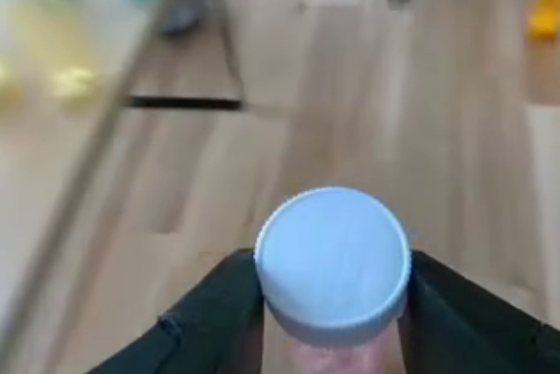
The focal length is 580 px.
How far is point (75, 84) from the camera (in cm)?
23.9
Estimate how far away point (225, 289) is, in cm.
8.5
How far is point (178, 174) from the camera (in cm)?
40.4
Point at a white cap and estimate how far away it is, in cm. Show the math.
Position in the image: (334, 280)
Opposite edges: (312, 191), (358, 342)
Size in pixels = √((358 − 312)² + (342 − 191)²) = 158 px
Real size ≈ 2.7 cm
Distance from the camera = focal length × real size ÷ size in pixels = 580 × 2.7 ÷ 158 = 9.9 cm
